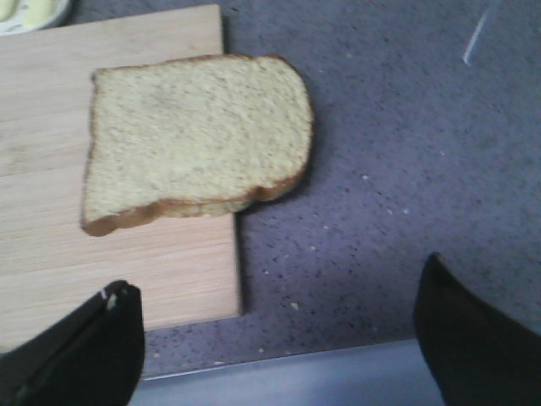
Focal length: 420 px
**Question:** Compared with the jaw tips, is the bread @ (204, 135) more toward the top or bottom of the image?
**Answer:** top

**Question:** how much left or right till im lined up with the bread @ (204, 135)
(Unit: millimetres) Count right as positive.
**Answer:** -44

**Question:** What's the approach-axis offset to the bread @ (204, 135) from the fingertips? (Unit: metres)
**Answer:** 0.156

